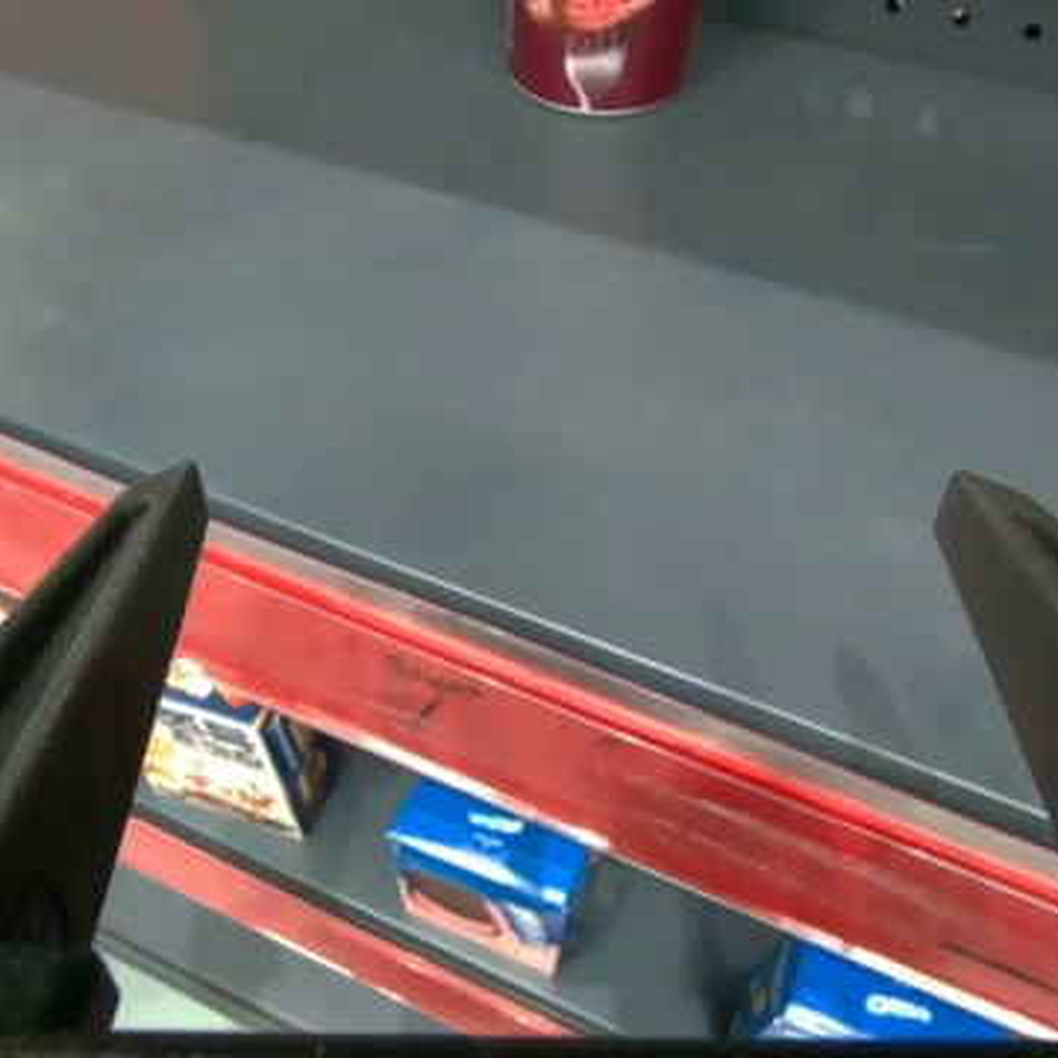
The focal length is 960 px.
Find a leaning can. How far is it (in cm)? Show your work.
Position in the image: (601, 45)
Edge pixels: (509, 57), (686, 57)
Apparent size = 686 - 509 = 177 px
True size ~ 6.4 cm
Distance = focal length * true size / apparent size = 960 * 6.4 / 177 = 34.7 cm
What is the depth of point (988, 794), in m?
0.215
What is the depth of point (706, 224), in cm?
32.0
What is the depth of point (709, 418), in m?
0.274
